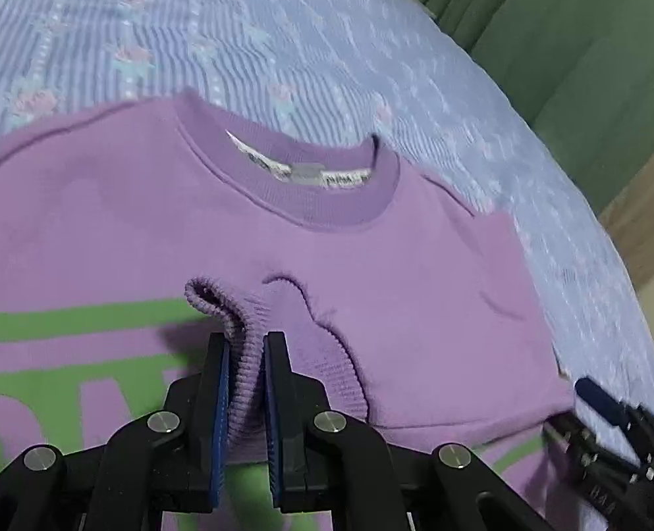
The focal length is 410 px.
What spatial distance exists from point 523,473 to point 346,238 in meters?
0.179

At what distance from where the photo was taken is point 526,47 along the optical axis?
4.697 ft

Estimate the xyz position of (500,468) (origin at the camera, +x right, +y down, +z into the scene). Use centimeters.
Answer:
(10.5, 11.5, 19.7)

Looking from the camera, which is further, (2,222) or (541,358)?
(541,358)

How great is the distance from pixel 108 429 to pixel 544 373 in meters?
0.262

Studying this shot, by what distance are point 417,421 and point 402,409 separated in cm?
1.2

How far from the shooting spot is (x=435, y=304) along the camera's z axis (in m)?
0.227

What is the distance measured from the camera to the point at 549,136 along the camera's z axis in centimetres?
142.4

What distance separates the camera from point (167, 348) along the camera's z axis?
0.129m

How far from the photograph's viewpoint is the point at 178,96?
18.1 cm

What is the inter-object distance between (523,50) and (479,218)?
1630 millimetres

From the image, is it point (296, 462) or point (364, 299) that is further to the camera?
point (364, 299)

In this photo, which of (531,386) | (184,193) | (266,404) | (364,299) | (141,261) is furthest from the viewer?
(531,386)

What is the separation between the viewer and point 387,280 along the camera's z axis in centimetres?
21.6

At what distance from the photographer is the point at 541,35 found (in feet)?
4.453

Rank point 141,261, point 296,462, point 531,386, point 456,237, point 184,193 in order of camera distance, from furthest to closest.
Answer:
point 456,237 → point 531,386 → point 184,193 → point 141,261 → point 296,462

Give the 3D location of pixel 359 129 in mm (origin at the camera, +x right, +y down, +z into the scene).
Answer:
(26, -98, 285)

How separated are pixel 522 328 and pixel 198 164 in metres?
0.242

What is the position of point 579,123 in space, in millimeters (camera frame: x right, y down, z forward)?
(1028, -520, 1302)

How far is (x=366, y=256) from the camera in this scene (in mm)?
217

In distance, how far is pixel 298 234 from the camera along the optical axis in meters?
0.195

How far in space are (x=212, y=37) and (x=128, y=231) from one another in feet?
0.617

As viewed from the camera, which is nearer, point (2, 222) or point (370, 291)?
point (2, 222)
